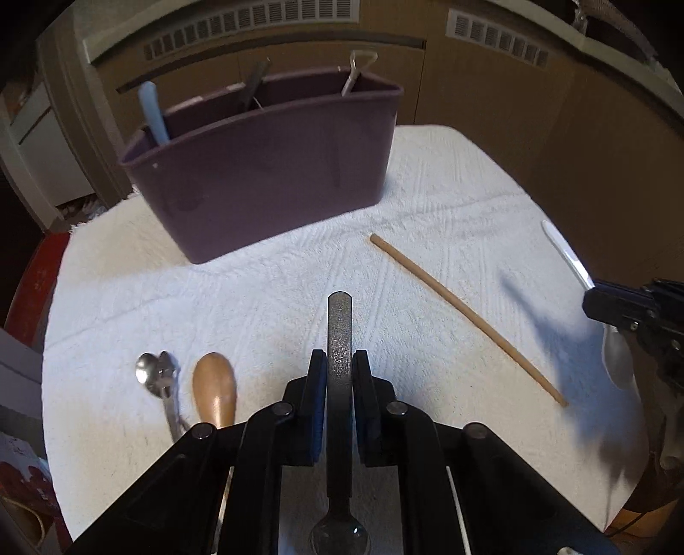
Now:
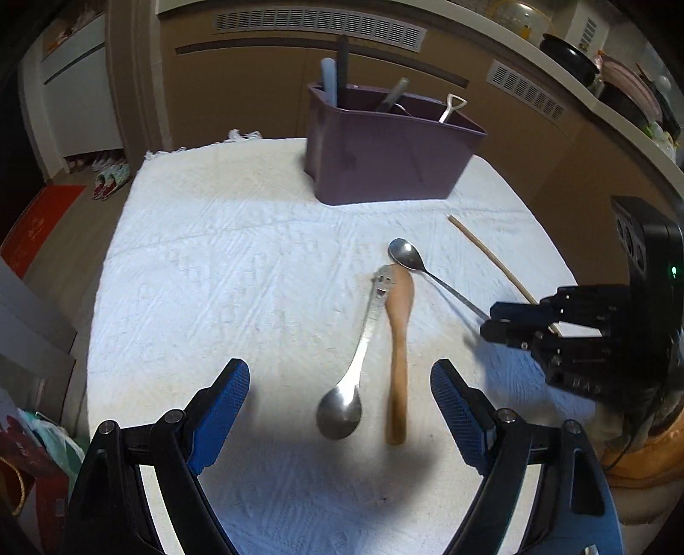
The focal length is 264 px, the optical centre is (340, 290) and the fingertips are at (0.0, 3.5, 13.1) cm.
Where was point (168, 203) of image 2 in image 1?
[75, 289]
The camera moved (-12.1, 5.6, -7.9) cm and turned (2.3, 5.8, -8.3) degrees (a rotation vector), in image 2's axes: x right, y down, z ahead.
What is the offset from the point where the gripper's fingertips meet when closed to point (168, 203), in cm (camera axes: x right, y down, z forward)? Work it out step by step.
Same point in image 1: (75, 289)
Lens distortion: too large to triangulate
Depth by eye ≈ 22.6 cm
Right of the camera ≈ -18.3 cm
Down from the camera ≈ -9.3 cm
Offset = (right, down, depth) - fingertips = (-18.3, -9.3, 22.6) - (0.0, 3.5, 13.1) = (-18.3, -12.8, 9.5) cm
Between the fingers? no
